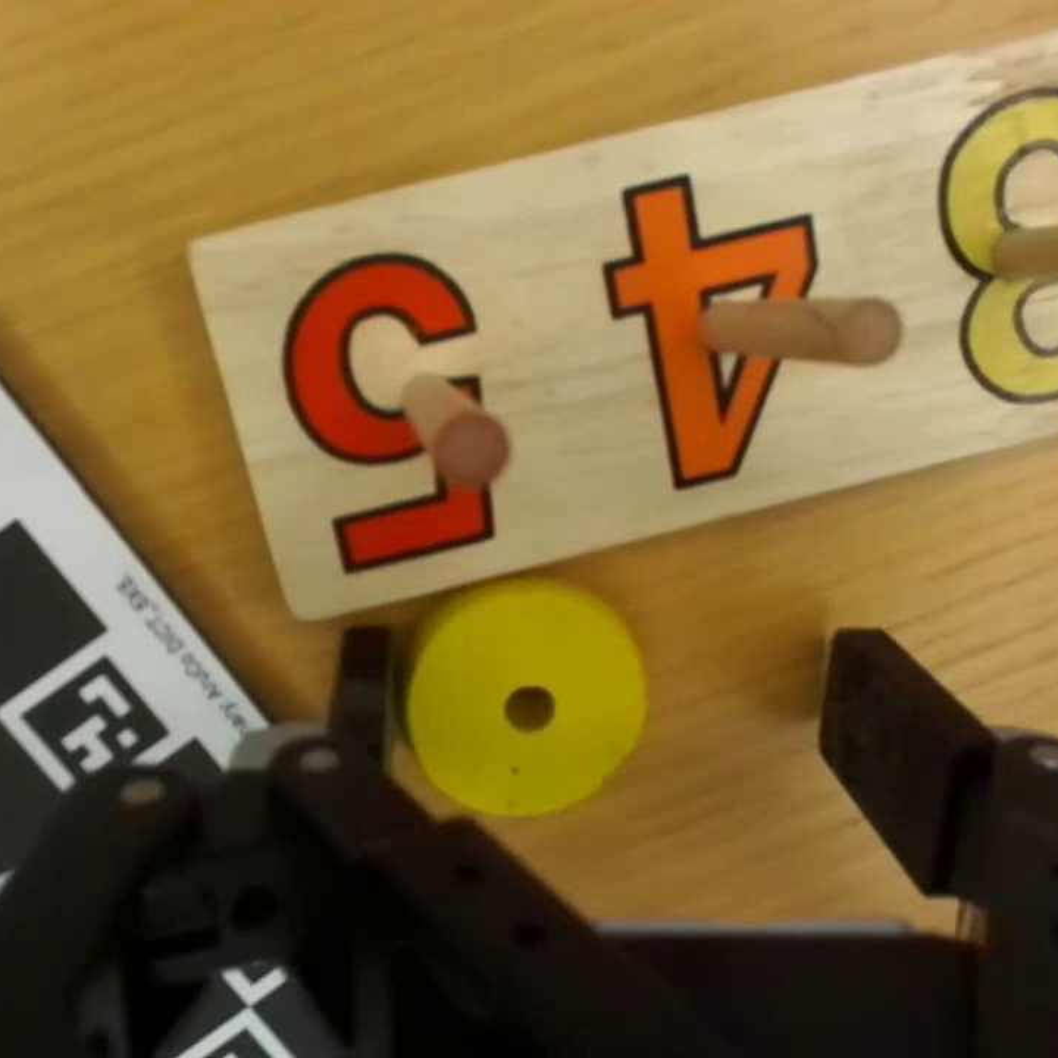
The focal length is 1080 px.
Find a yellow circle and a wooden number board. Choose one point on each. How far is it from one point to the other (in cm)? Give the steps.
Yellow circle: pixel (510, 757), depth ≈ 15.8 cm
Wooden number board: pixel (562, 443), depth ≈ 14.7 cm
Offset in the image plane ≈ 4.6 cm
Depth offset = 15.8 - 14.7 = 1.1 cm
Straight-line distance = √(offset in the image plane² + depth offset²) = √(4.6² + 1.1²) = 4.7 cm
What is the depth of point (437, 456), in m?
0.093
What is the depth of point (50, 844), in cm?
10.4
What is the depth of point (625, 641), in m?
0.157
